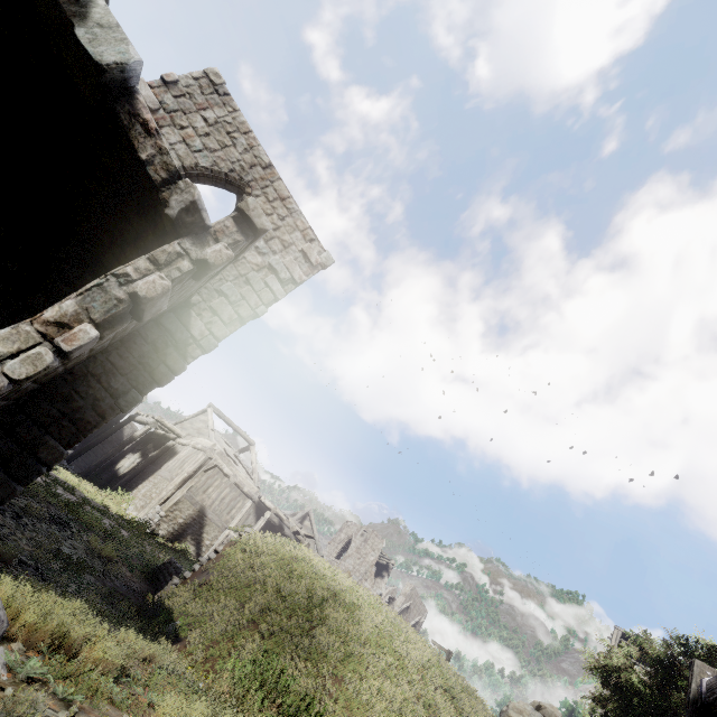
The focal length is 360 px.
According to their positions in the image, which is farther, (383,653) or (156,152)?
(383,653)

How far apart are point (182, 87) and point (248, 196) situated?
292 cm

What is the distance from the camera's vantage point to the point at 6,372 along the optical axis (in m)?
3.34

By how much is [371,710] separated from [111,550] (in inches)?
372

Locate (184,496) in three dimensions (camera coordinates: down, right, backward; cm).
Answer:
(818, -1030, -2119)

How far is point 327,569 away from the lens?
31.9 ft

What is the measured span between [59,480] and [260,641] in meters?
12.6

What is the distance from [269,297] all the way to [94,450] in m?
36.9

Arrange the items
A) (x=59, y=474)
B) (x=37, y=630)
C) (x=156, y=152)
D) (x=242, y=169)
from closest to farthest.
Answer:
(x=37, y=630) < (x=156, y=152) < (x=242, y=169) < (x=59, y=474)

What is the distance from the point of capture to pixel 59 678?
286 centimetres

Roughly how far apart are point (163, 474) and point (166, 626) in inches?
667

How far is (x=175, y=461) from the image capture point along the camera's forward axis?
75.0 ft

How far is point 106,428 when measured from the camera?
98.4 feet

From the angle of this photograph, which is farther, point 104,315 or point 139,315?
point 139,315

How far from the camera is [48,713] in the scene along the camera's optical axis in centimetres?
236

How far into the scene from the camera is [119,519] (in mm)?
15945

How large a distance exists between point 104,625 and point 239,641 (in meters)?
4.01

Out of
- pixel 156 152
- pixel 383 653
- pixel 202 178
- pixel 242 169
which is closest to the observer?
pixel 156 152

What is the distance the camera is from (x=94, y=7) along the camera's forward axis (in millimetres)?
3348

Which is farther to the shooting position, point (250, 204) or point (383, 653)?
point (383, 653)

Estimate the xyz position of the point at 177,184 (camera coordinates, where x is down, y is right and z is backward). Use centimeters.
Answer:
(-209, -217, -430)

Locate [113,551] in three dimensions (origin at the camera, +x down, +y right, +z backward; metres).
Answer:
(6.00, -7.60, -11.13)

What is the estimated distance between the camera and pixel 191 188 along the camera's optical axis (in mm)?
4250
